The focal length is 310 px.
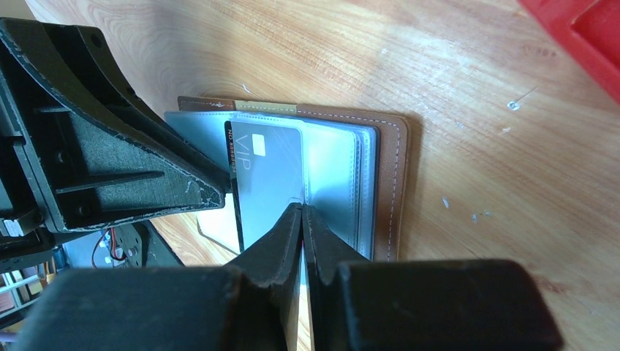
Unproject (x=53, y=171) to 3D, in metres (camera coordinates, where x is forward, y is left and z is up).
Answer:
(0.150, 0.122, 0.001)

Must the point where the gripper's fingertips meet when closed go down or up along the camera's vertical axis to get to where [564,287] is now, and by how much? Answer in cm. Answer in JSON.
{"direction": "down", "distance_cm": 1.8}

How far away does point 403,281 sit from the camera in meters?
0.033

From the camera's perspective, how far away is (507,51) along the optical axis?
93mm

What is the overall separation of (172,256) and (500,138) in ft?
0.972

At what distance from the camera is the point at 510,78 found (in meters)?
0.094

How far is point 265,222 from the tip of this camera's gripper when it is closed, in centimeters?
3.3

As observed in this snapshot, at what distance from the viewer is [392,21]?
0.367 ft

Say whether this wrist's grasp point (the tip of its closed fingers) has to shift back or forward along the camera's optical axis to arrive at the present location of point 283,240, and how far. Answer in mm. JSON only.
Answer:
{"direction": "back", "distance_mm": 53}

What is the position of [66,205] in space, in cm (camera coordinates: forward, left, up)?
(15.7, 12.2, -1.6)

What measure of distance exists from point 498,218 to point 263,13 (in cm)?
13.4

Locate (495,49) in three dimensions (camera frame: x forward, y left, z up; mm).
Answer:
(94, -57, 38)

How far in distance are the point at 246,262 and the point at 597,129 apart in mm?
100

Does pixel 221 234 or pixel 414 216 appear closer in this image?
pixel 414 216

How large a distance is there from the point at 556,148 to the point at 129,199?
0.624 feet

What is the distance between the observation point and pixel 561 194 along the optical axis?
0.093 metres

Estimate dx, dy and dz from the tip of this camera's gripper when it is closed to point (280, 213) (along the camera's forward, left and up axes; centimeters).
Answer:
(1.5, 0.8, -0.3)

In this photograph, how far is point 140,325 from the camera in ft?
0.099

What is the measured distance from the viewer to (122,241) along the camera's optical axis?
1.226 ft

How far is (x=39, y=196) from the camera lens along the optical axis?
152mm

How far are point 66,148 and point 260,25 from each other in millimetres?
115

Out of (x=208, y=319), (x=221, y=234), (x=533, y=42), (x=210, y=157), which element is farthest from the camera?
(x=221, y=234)

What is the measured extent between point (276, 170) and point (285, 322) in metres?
0.093

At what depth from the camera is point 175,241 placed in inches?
11.68

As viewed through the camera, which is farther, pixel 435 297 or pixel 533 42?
pixel 533 42

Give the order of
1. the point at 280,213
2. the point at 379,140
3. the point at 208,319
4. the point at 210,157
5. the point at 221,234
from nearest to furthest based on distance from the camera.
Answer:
the point at 208,319, the point at 379,140, the point at 280,213, the point at 210,157, the point at 221,234

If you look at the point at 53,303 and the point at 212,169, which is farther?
the point at 212,169
